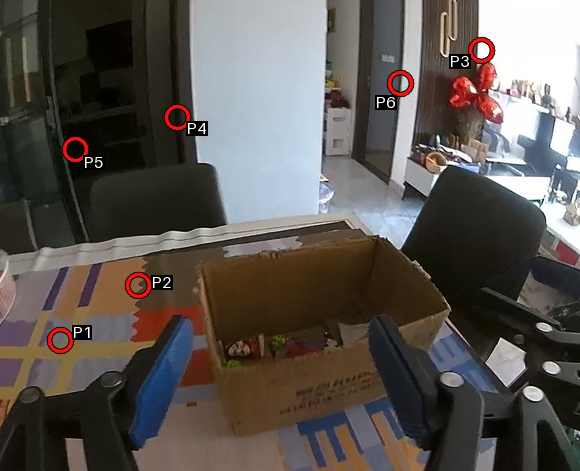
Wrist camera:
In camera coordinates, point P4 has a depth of one hundred twenty-seven centimetres.
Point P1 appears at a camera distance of thirty-seven centimetres.
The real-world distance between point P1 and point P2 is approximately eighteen centimetres.
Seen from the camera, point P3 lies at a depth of two hundred one centimetres.
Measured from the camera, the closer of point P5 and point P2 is point P2.
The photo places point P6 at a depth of two hundred thirty-eight centimetres.
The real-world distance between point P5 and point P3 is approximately four hundred twenty-seven centimetres.
